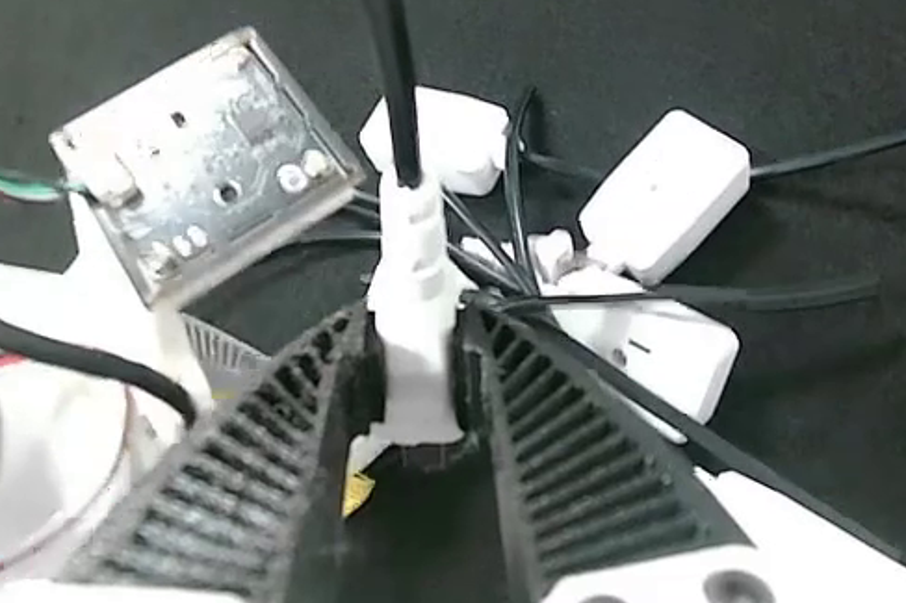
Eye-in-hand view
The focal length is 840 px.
[request] Would the white plug @ (671, 192) make it through a 70 mm-wide passage? Write 1 for yes and 0 for no.
[reply] 1
[request] Can you estimate how long the white plug @ (671, 192) is? Answer in millimetres.
[reply] 54 mm
